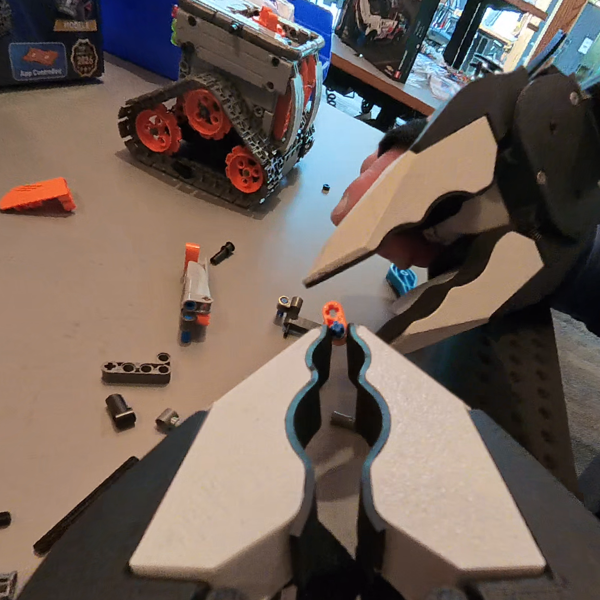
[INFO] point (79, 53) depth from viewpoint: 45.7 cm
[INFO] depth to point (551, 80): 19.2 cm
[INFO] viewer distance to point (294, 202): 42.6 cm
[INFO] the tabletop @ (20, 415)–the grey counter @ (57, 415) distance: 1.4 cm
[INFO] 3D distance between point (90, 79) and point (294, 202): 24.2 cm
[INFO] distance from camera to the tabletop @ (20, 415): 18.9 cm
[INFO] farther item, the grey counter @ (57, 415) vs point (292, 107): Point (292, 107)
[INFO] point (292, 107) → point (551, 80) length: 21.0 cm
